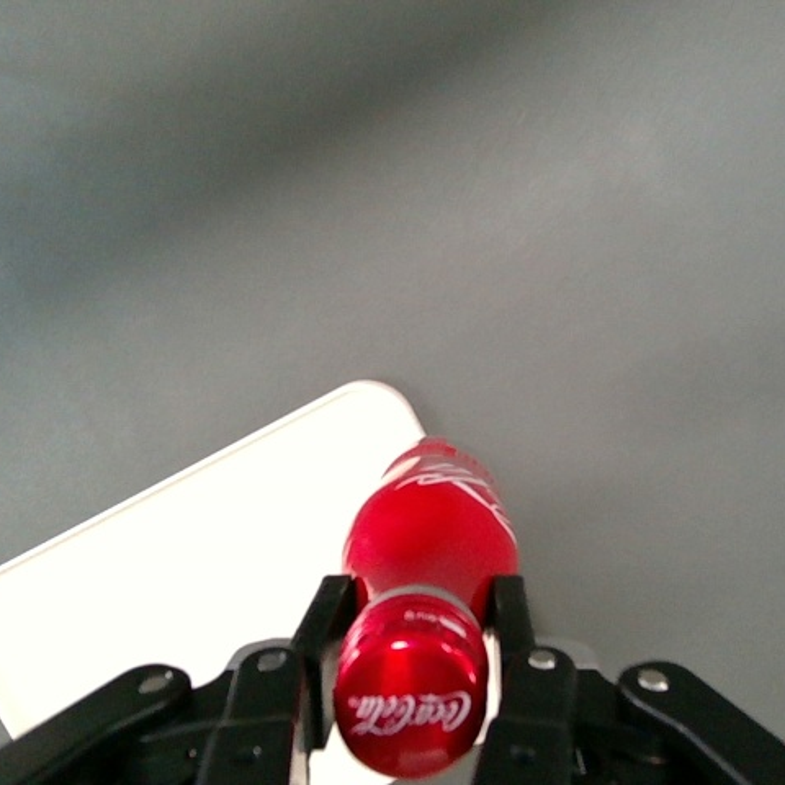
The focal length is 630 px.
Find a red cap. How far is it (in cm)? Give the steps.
Location: (411, 671)
Opposite edges: (337, 682), (486, 682)
Size in the image = 486 - 337 = 149 px
Physical size ~ 2.6 cm
Distance from the camera = focal length * physical size / size in the image = 630 * 2.6 / 149 = 11.0 cm
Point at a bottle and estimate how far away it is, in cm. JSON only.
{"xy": [430, 540], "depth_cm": 15.2}
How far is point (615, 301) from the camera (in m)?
0.42
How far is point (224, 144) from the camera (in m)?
0.42
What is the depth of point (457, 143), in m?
0.41
